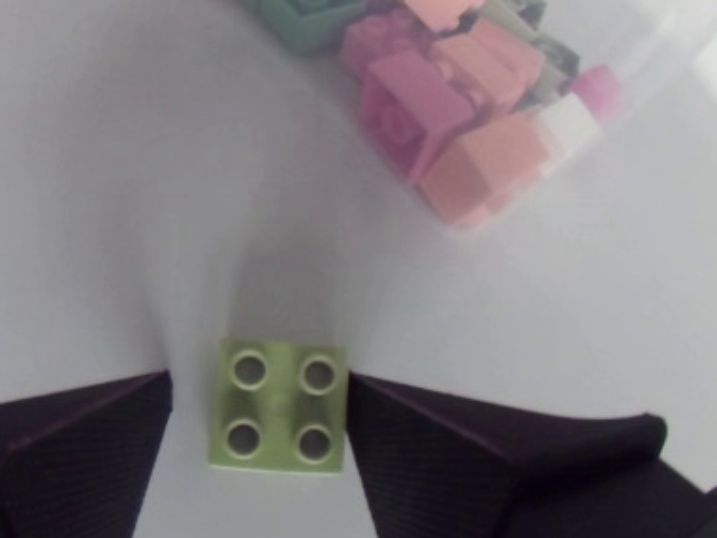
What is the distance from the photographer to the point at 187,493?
0.321 ft

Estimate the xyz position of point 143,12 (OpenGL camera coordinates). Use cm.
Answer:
(-9.6, 12.6, -16.0)

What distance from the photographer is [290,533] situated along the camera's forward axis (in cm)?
10.1

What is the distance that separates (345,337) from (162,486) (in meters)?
0.067

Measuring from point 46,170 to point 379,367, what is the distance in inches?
5.26

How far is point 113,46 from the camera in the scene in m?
0.148

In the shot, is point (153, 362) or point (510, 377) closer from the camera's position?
point (153, 362)

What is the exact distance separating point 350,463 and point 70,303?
0.096 m

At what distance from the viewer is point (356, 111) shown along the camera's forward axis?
157 mm

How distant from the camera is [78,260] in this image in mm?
113

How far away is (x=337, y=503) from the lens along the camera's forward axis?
0.107 metres

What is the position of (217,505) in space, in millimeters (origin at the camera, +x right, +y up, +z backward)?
(-35, -65, -99)

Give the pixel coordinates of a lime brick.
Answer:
[279,405]

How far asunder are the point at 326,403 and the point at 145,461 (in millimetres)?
48

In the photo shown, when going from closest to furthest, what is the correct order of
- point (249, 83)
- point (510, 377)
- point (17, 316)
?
point (17, 316)
point (510, 377)
point (249, 83)

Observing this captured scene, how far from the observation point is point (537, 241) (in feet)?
0.507

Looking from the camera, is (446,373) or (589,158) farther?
(589,158)

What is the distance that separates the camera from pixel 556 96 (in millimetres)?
142
